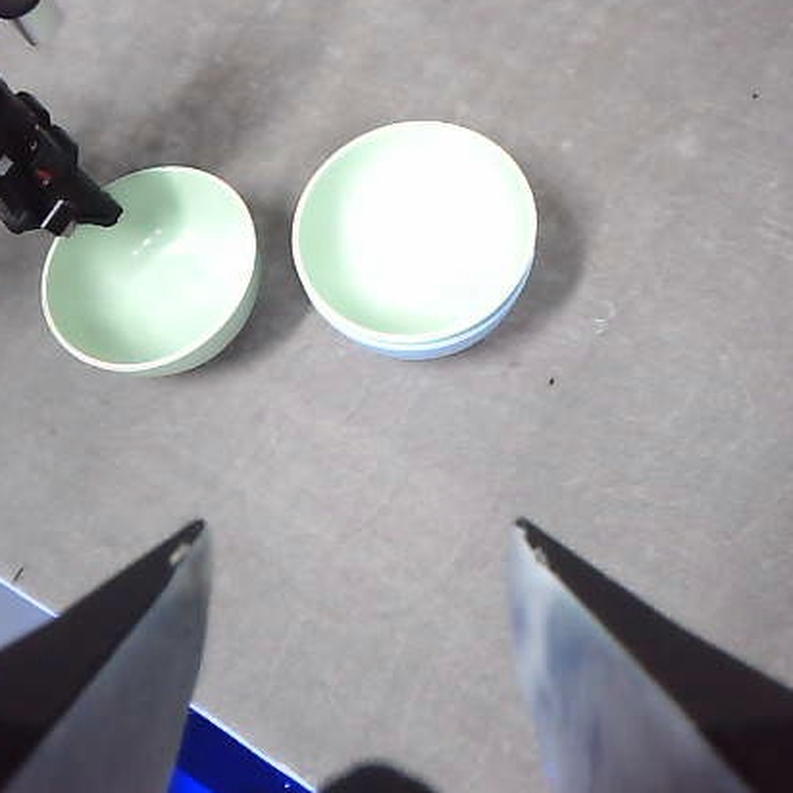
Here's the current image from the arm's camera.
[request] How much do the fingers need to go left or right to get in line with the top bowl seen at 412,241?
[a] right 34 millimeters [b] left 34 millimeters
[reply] a
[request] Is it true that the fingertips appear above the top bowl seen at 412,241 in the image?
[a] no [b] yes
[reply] a
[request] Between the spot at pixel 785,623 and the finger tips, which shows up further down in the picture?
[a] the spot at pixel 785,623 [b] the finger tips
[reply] a
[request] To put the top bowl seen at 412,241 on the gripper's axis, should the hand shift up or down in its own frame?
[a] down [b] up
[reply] a
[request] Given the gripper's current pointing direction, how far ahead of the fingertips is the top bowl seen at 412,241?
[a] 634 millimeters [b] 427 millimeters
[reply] b
